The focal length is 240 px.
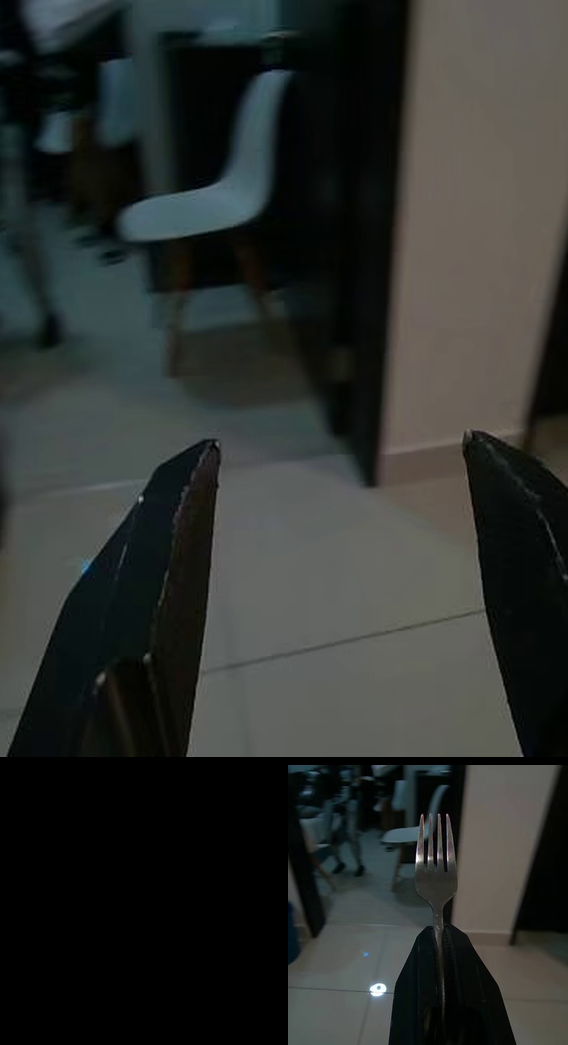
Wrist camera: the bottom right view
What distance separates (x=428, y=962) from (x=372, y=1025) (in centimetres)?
91.0

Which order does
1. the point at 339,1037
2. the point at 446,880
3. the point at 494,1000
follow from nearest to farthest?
the point at 494,1000, the point at 446,880, the point at 339,1037

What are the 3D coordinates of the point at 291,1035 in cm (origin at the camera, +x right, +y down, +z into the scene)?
(-48.9, 46.9, 81.3)

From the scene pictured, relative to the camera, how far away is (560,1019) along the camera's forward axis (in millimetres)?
888

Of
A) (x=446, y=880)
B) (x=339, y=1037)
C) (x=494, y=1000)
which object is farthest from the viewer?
(x=339, y=1037)

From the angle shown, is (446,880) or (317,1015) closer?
(446,880)

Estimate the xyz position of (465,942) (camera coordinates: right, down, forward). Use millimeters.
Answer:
(14, 14, 87)

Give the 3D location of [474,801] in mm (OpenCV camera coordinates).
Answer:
(171, -381, 883)

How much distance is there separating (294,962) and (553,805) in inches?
50.51

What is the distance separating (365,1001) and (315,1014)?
0.631ft

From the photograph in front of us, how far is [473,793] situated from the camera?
0.870 meters

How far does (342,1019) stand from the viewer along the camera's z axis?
86.6 centimetres

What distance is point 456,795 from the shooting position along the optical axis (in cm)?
88.6

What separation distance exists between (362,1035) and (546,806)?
1058mm

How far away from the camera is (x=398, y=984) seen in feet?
0.242

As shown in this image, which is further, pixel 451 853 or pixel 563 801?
pixel 563 801

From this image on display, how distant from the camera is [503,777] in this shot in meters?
0.842

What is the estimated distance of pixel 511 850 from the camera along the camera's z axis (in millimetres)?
961

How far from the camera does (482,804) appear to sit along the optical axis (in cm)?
88.5

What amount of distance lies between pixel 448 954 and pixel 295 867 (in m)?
1.146

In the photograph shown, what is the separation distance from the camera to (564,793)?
882 mm

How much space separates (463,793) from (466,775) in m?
0.061
